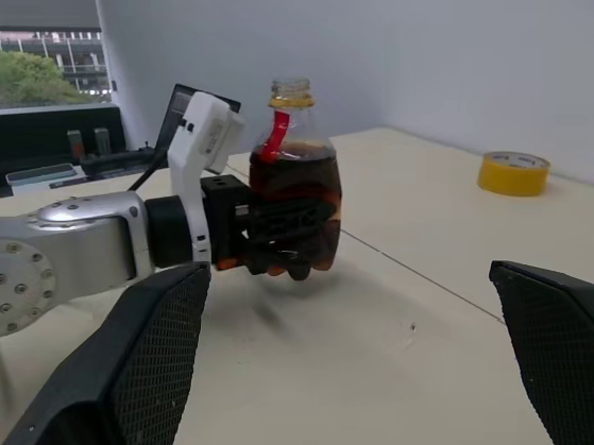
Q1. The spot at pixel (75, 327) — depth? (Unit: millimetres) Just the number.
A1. 307

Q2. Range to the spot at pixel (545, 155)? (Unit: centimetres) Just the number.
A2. 63.3

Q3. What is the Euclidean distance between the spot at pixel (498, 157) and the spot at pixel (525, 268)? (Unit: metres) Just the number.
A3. 0.572

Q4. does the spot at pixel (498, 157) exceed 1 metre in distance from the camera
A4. No.

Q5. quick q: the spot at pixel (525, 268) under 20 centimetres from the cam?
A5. Yes.

